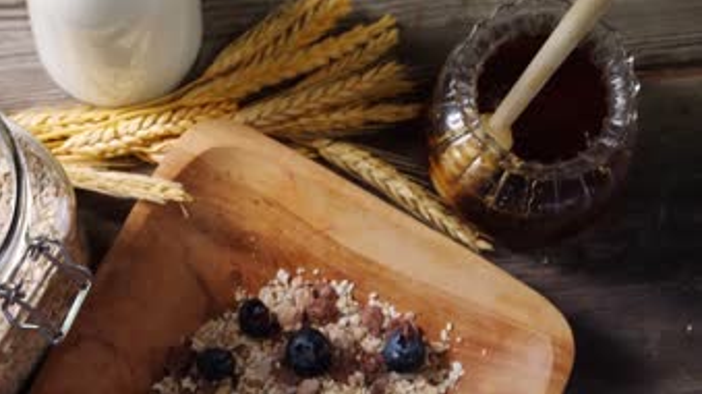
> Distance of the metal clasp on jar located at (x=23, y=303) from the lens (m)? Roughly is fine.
It's about 0.75 m away.
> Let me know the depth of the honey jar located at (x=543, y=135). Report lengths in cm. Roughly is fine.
Maybe 83 cm.
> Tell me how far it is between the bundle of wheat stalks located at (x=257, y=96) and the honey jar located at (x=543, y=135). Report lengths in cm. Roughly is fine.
The distance is about 13 cm.
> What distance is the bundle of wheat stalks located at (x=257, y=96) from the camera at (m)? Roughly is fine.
About 0.87 m from the camera.
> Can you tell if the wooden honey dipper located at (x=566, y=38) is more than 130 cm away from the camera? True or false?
false
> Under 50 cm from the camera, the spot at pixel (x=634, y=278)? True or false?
false
